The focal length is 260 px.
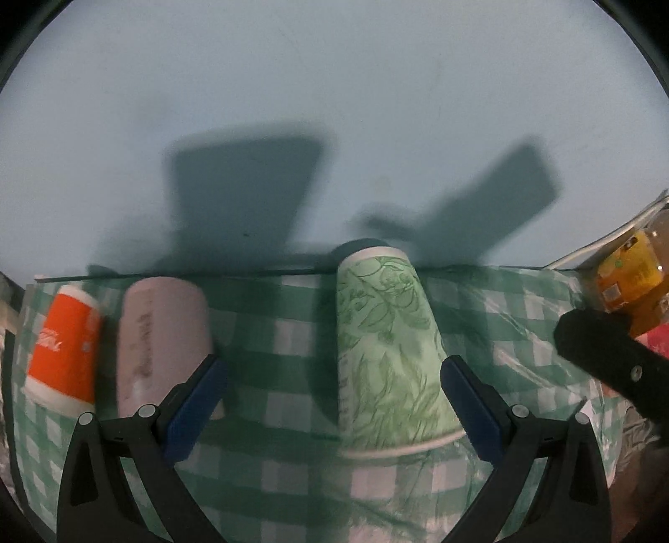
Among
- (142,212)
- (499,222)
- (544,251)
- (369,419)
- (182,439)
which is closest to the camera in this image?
(182,439)

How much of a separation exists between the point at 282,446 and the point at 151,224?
19.8 cm

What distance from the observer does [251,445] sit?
0.160m

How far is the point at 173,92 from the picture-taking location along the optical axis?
7.8 centimetres

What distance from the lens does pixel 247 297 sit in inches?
8.30

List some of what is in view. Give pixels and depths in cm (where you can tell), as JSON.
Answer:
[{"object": "pink mug", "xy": [161, 338], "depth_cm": 12.3}, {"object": "orange cup", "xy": [62, 351]}, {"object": "orange drink bottle", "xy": [626, 280]}]

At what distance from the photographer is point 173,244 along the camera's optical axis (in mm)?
187

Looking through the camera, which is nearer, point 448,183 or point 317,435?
point 448,183

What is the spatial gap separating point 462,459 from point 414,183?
22.9 cm

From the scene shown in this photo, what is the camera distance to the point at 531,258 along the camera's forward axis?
244mm

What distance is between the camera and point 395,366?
12.6 centimetres

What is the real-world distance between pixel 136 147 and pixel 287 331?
0.173m

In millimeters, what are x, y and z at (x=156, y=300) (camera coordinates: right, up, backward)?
(-109, -12, -132)

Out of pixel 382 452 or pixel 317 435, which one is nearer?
pixel 382 452

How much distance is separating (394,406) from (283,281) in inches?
5.63

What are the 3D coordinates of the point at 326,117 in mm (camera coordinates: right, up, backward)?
(-3, 80, -107)

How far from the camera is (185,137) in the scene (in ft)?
0.342

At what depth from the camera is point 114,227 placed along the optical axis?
15.3 centimetres
